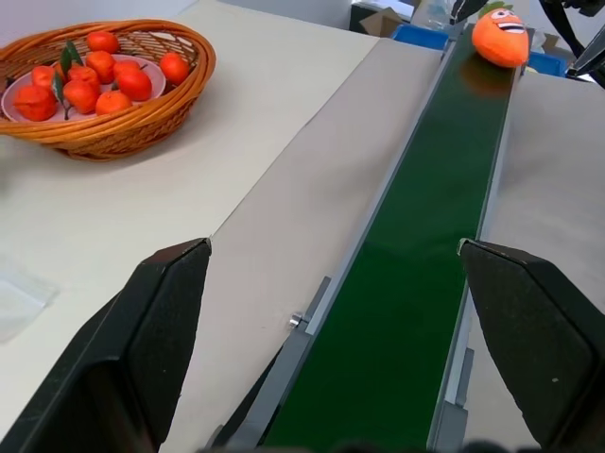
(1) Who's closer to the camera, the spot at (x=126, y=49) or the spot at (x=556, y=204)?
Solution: spot at (x=556, y=204)
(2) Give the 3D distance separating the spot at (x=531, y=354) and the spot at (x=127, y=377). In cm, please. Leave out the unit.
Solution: 7.4
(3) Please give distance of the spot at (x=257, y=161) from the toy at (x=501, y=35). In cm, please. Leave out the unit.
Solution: 32.5
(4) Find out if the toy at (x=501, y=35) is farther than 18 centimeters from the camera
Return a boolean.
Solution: true
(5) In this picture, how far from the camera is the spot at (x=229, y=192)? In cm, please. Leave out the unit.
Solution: 38.1
